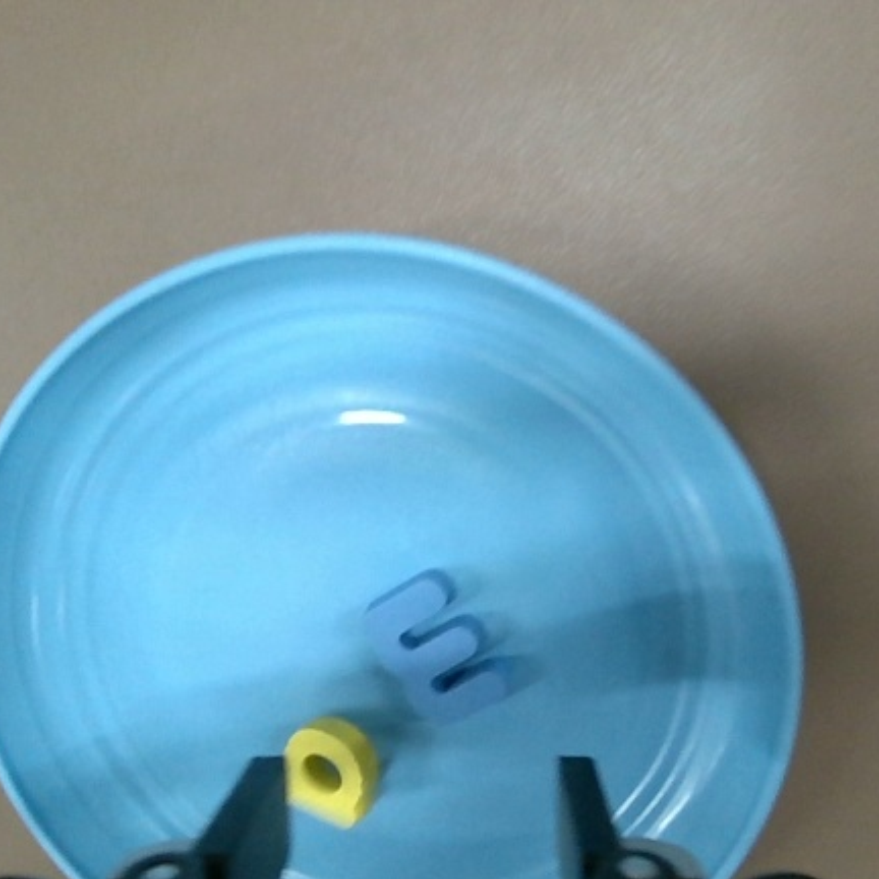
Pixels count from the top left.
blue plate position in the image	[57, 466]
